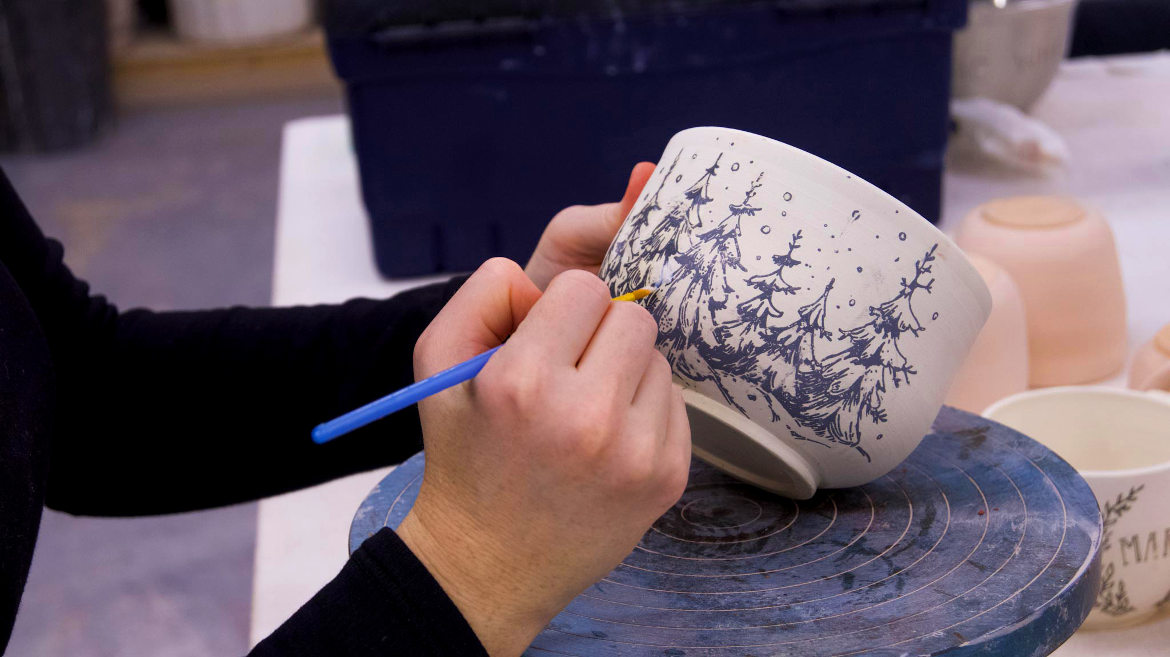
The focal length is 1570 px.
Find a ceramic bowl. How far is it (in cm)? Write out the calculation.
Pixel: (794, 310)
Endpoints: (665, 156), (917, 443)
Apparent size = √((917 - 665)² + (443 - 156)²) = 382 px
Physical size ≈ 14.4 cm
Distance = focal length · physical size / apparent size = 1570 · 14.4 / 382 = 59.2 cm
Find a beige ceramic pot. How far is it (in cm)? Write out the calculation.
Pixel: (1058, 283)
Endpoints: (1016, 197), (1105, 377)
Apparent size = √((1105 - 1016)² + (377 - 197)²) = 201 px
Physical size ≈ 11.3 cm
Distance = focal length · physical size / apparent size = 1570 · 11.3 / 201 = 88.3 cm
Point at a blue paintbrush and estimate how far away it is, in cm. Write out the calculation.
Pixel: (418, 391)
Endpoints: (312, 440), (649, 287)
Apparent size = √((649 - 312)² + (440 - 287)²) = 370 px
Physical size ≈ 12.8 cm
Distance = focal length · physical size / apparent size = 1570 · 12.8 / 370 = 54.3 cm
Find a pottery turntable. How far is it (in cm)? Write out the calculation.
Pixel: (841, 559)
Endpoints: (350, 547), (1099, 541)
Apparent size = √((1099 - 350)² + (547 - 541)²) = 749 px
Physical size ≈ 28.2 cm
Distance = focal length · physical size / apparent size = 1570 · 28.2 / 749 = 59.1 cm
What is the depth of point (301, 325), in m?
0.825
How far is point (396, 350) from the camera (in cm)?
79.8
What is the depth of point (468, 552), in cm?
56.2
